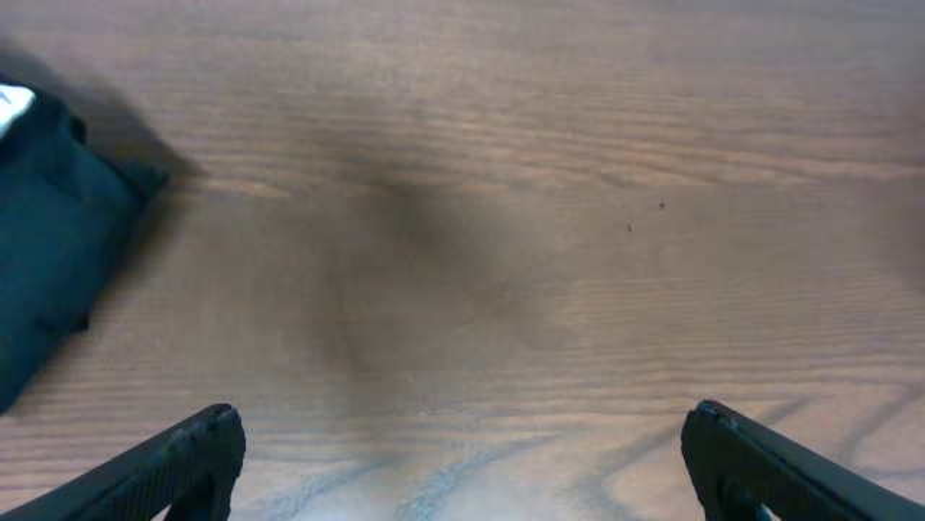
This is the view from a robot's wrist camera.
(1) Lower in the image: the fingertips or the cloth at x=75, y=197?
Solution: the fingertips
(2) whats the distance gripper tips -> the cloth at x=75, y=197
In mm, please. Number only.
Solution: 238
